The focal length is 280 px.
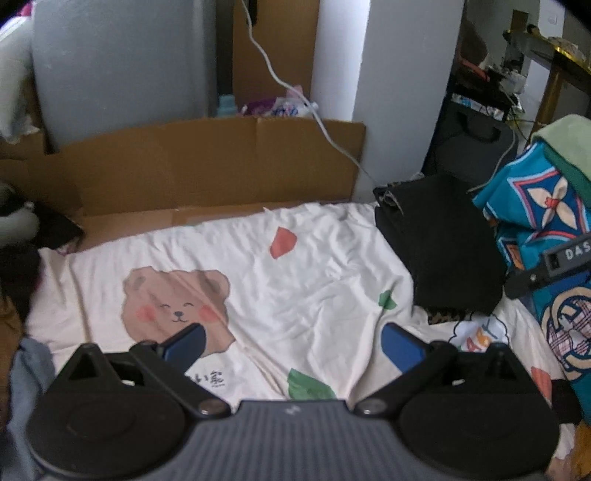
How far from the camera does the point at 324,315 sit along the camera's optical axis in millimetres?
439

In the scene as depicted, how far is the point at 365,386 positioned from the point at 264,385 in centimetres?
14.6

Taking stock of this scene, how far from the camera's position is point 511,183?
41.0cm

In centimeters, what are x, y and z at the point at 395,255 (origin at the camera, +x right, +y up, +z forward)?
(20.5, 1.0, 52.1)

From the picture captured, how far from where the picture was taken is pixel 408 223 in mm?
462

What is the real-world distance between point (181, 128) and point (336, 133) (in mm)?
330

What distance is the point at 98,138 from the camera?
46.3 cm

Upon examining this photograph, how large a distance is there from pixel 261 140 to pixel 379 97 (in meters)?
0.275

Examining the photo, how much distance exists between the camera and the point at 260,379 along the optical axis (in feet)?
1.168

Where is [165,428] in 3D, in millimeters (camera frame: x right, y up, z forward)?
(-29, -38, 47)

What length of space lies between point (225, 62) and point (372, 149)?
0.512 metres

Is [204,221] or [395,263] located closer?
[395,263]

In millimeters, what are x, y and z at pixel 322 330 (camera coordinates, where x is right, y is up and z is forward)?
(45, -112, 420)

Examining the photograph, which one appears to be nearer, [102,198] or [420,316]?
[420,316]

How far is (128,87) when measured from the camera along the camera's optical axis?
0.427 metres

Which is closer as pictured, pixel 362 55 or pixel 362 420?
pixel 362 420

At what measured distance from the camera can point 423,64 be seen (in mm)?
428

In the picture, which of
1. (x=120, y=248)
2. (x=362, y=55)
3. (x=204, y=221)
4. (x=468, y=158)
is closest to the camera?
(x=362, y=55)

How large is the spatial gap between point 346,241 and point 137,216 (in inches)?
20.32

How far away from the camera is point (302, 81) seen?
28.36 inches

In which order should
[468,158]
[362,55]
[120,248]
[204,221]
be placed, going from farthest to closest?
[468,158], [204,221], [120,248], [362,55]

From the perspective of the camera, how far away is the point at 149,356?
0.266ft

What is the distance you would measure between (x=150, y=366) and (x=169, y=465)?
0.148 ft
